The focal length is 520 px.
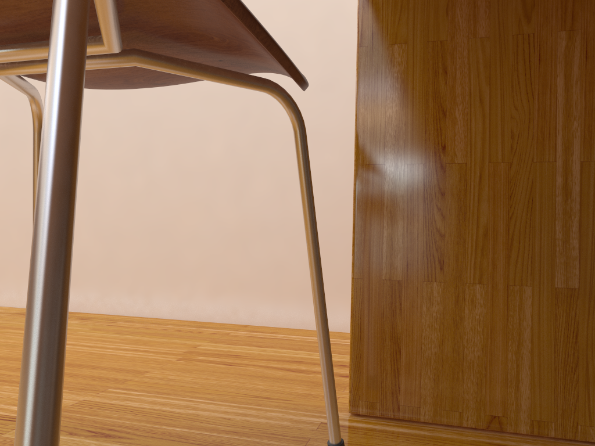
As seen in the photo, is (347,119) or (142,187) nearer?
(347,119)

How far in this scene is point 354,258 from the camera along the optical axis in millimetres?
645

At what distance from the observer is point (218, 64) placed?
430mm

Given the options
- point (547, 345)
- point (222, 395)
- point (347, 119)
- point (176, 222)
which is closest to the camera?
point (547, 345)

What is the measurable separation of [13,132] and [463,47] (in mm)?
1381

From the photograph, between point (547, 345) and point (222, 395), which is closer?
point (547, 345)

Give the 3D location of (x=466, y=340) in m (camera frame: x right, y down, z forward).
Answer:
(0.20, 0.14, 0.60)

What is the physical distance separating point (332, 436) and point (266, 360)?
1.41 feet

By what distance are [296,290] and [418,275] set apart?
2.19ft

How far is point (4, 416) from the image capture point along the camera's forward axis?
0.60 metres

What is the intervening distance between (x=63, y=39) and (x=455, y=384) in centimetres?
57

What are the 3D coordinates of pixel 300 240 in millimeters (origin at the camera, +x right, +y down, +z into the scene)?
(8, 44, 1268)

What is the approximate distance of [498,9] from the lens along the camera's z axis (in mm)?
610

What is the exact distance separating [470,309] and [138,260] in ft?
3.32

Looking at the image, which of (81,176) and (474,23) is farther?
(81,176)

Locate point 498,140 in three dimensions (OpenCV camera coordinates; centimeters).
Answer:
(24, -10, 60)

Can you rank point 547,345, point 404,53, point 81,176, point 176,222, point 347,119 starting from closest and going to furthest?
point 547,345, point 404,53, point 347,119, point 176,222, point 81,176

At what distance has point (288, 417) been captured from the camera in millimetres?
626

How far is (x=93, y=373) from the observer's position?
80 cm

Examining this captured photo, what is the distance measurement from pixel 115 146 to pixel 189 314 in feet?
1.67

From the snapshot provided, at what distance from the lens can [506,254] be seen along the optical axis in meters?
0.60

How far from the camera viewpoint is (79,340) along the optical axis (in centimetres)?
105

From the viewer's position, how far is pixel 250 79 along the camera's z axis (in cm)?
43
